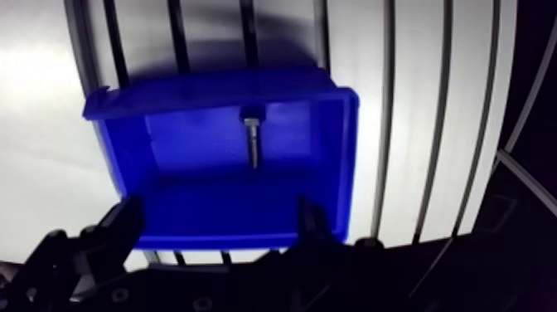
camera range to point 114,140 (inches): 8.1
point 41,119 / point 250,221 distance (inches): 7.7
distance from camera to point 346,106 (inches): 6.3
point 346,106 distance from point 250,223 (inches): 4.0
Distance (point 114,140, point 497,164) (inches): 70.1
